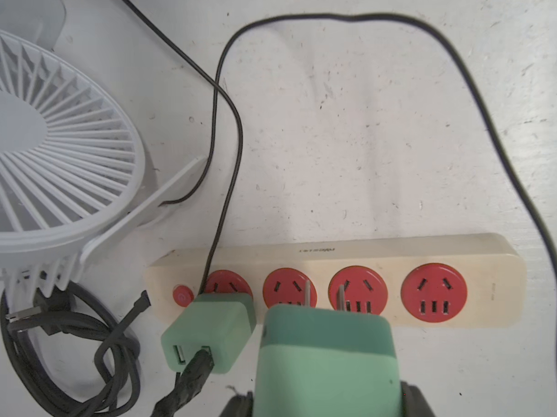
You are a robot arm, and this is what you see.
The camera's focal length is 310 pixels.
From the viewpoint of this photo, pixel (373,392) is 3.2 inches away.
The depth at pixel (453,178) is 7.3 inches.
Straight-line distance, pixel (453,178) to pixel (182,189): 7.1 inches.
Measured point to point, pixel (373,392) and pixel (40,396) are 15.4 inches apart.
Weighing pixel (40,396) against pixel (307,234) for camera distance, the nearer is pixel (307,234).
Looking through the camera, pixel (527,17) is about 6.1 inches away.
The estimated distance from pixel (527,17) to pixel (543,369) is 8.6 inches.
Seen from the camera, pixel (543,369) lies at a depth of 8.4 inches.
